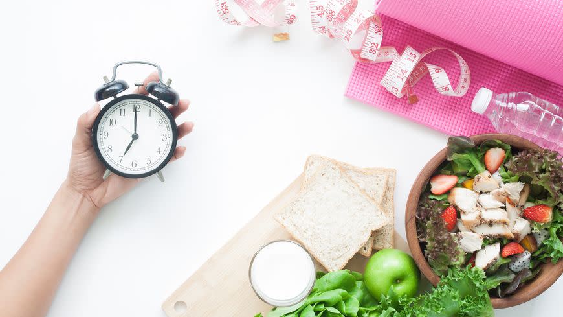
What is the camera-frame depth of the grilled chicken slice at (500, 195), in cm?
98.5
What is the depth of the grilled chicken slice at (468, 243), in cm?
97.9
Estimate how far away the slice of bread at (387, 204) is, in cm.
107.6
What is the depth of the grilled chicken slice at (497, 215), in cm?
97.8
